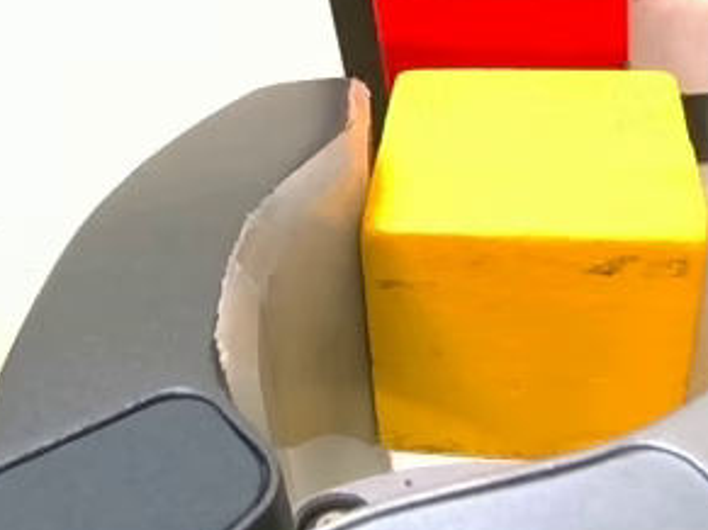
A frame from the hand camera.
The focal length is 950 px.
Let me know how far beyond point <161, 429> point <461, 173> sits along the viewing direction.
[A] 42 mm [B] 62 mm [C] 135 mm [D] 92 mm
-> A
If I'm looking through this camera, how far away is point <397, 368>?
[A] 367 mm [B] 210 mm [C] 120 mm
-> C
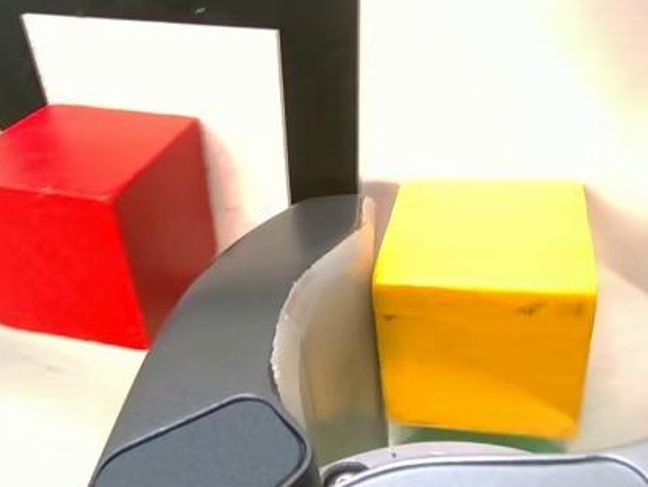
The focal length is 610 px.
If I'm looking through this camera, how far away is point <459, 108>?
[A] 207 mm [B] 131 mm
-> B
